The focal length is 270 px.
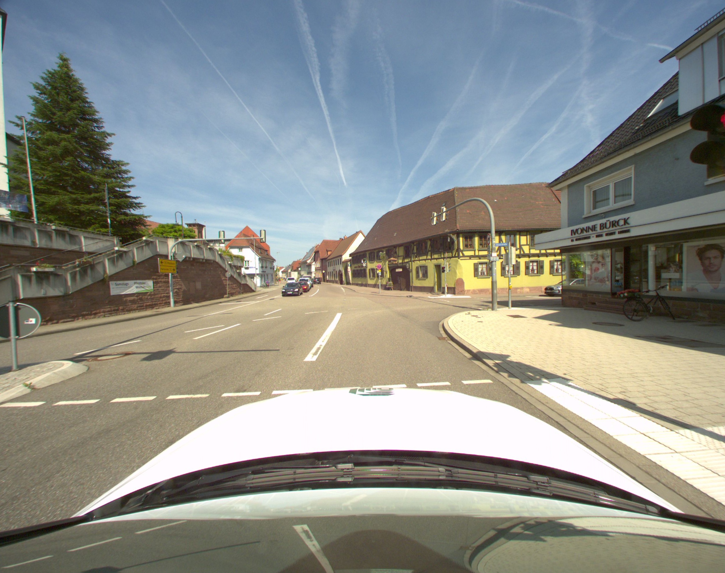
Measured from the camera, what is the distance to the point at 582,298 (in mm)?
12910

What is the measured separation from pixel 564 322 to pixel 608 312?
328cm

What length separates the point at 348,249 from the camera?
57.6 metres

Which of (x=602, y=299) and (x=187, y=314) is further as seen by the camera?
(x=187, y=314)

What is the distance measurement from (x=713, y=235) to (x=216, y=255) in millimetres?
33783

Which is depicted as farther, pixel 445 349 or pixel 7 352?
pixel 7 352

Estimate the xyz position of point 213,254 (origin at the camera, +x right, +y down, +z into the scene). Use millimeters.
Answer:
(-15565, -3023, 27422)

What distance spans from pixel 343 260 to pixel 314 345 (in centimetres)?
5072

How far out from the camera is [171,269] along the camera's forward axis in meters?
20.5

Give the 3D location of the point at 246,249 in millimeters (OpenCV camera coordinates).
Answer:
(-22443, -6479, 50323)

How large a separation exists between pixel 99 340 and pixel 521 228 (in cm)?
3175

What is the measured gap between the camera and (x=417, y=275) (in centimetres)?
3317

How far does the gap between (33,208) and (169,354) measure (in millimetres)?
23774

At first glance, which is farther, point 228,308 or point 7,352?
point 228,308

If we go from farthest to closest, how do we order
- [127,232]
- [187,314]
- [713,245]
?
[127,232] → [187,314] → [713,245]

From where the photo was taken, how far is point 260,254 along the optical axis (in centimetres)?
5312

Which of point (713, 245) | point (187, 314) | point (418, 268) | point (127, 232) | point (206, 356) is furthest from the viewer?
point (418, 268)

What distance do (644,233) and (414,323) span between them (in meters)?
8.07

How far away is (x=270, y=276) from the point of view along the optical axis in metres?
58.1

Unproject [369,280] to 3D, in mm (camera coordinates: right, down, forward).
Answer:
(333, -705, 43653)

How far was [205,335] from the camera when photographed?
28.0ft

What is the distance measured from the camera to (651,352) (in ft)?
17.0

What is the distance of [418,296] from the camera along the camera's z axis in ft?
90.8
